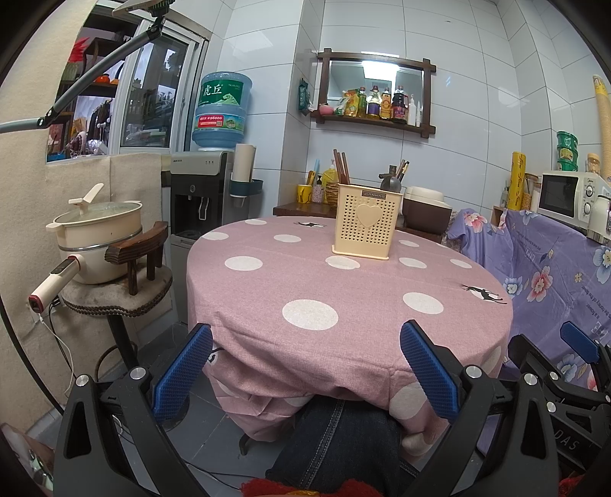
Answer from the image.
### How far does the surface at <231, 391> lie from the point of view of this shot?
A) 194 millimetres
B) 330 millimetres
B)

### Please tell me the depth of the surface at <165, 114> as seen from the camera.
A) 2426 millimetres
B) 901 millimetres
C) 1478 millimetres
B)

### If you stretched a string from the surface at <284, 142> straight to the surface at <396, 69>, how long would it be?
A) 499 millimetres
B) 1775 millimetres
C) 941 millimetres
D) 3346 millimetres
C)

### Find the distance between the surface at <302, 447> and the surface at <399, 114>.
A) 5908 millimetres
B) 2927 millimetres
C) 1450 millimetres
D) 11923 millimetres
C)

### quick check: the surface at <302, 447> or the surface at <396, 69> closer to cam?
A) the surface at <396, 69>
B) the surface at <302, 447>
B)

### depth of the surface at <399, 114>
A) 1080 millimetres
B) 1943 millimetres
A)

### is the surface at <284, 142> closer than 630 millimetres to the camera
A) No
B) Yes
A)

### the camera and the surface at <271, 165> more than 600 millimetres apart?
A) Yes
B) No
A)

